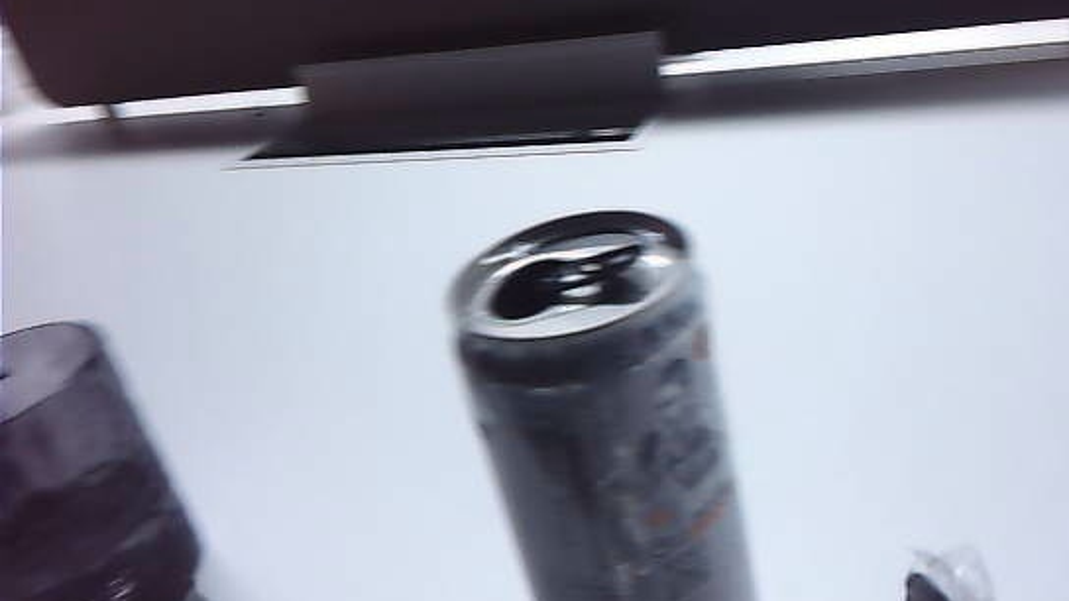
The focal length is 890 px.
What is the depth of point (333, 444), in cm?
40.1
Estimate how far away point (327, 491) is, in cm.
37.3
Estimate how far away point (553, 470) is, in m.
0.185
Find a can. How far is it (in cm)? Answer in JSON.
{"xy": [582, 325], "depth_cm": 17.4}
